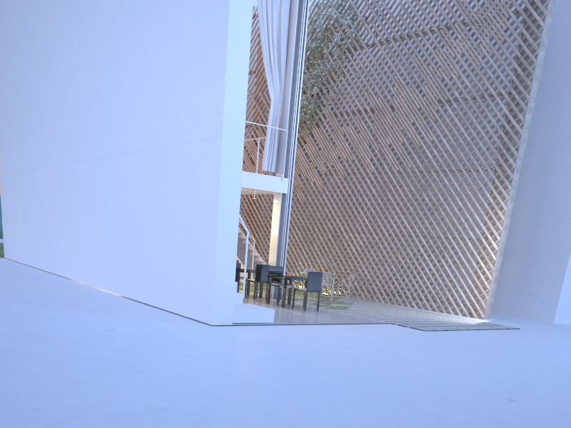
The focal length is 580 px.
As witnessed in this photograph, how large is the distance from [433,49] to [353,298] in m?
3.10

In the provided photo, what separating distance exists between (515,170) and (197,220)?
4.10m

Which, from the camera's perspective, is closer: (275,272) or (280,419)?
(280,419)

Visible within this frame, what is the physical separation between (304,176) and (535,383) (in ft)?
21.6

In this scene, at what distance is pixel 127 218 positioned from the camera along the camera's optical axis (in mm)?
6253

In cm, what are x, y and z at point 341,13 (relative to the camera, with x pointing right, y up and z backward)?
(75, 253, -960)

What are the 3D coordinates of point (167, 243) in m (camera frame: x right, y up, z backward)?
(-1.05, -0.25, -5.49)

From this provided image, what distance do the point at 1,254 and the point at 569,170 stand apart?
32.5ft

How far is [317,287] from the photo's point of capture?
646 cm

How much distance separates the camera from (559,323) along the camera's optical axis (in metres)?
7.65

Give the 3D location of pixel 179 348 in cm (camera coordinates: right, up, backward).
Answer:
(-68, -81, -369)

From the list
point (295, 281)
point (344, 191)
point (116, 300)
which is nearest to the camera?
point (116, 300)

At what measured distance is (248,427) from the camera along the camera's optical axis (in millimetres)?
2156

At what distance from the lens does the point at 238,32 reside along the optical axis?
4901 millimetres

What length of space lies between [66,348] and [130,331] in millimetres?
812

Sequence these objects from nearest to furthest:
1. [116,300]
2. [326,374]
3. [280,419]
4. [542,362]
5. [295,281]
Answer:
[280,419]
[326,374]
[542,362]
[116,300]
[295,281]

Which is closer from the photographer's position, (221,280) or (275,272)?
(221,280)

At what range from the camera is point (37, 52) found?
8809 mm

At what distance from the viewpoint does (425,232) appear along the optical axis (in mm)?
8057

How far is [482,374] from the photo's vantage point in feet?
12.1

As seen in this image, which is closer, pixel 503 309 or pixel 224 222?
pixel 224 222

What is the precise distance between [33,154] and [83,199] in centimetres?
222

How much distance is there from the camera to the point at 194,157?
516 cm
